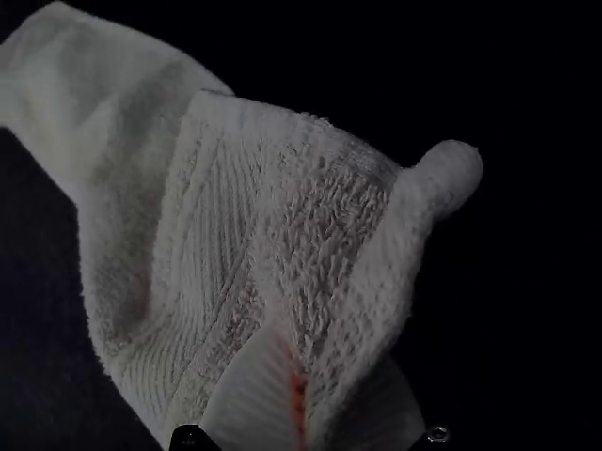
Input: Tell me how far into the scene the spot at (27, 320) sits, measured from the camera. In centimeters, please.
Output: 29.0 centimeters
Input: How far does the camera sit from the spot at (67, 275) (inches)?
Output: 10.9 inches
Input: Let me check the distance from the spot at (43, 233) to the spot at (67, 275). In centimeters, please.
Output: 3.9 centimeters
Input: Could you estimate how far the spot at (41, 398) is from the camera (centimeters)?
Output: 28.1 centimeters
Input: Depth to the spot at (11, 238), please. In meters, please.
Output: 0.305 meters
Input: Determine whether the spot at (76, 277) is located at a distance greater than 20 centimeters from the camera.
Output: yes
